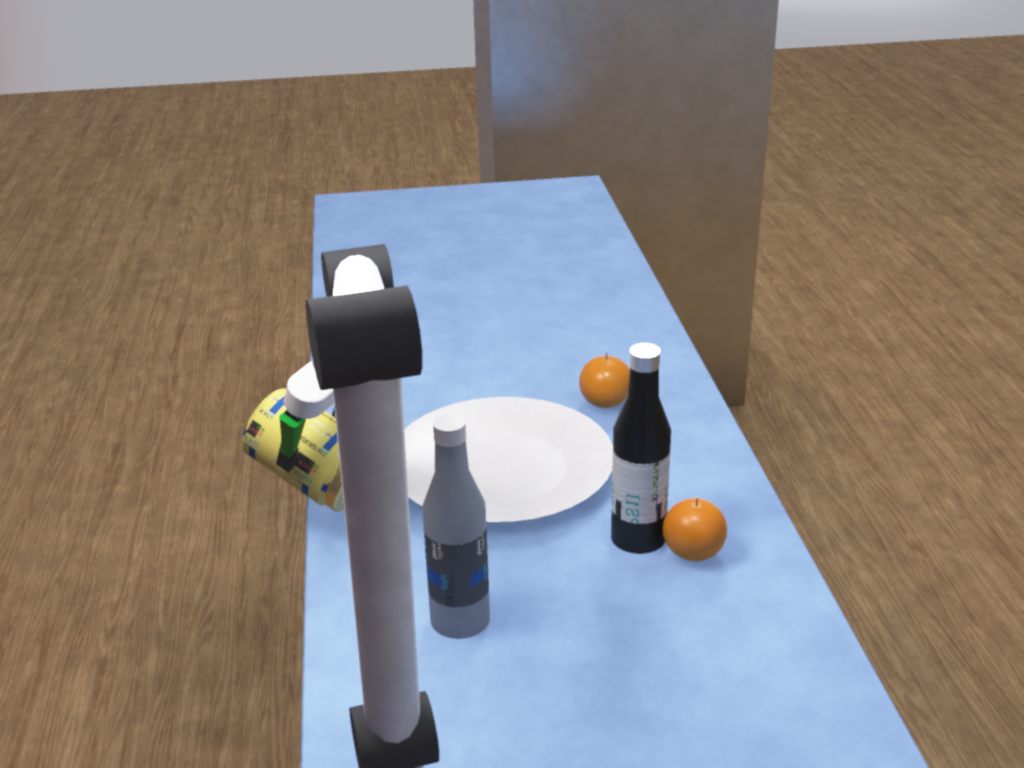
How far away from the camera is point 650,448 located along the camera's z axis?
4.059 feet

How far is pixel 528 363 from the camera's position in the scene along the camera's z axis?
65.85 inches

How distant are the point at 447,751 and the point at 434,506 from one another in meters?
0.22

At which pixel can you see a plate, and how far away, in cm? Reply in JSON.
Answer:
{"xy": [517, 455], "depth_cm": 146.7}

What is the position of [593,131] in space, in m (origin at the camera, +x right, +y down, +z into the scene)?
(0.169, -0.523, 2.525)

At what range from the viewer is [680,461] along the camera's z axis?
1.46 meters

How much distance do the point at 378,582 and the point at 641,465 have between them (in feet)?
1.61

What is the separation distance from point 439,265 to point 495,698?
0.97 m

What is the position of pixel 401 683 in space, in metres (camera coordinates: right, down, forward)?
(-0.079, 0.215, 0.877)

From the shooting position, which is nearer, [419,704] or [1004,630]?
[419,704]

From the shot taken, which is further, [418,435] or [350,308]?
[418,435]

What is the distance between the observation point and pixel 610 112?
2509mm

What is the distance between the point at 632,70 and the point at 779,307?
110.2 cm

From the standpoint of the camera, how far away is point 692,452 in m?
1.47

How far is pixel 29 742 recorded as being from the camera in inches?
79.94

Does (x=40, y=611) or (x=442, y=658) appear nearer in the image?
(x=442, y=658)

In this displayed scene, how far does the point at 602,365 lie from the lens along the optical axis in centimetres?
153.5

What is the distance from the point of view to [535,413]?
153.0 centimetres
